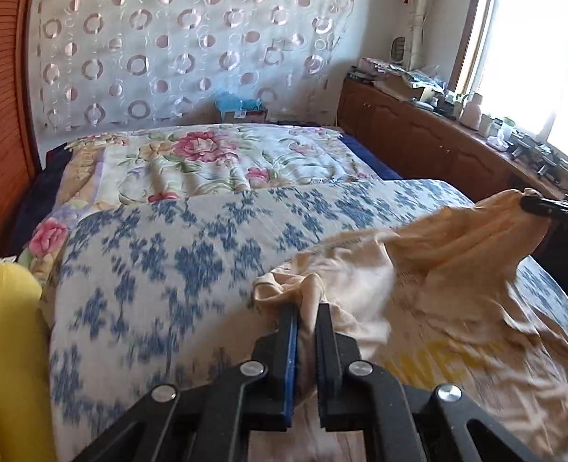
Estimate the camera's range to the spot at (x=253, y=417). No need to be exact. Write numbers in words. sixty-two millimetres
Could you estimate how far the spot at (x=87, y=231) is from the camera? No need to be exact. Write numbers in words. two hundred ninety millimetres
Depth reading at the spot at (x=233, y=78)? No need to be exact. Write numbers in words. one thousand eight hundred five millimetres
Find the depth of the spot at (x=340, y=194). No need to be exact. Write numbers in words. four hundred thirty millimetres
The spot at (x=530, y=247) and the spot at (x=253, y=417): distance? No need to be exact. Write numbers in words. three hundred forty-nine millimetres
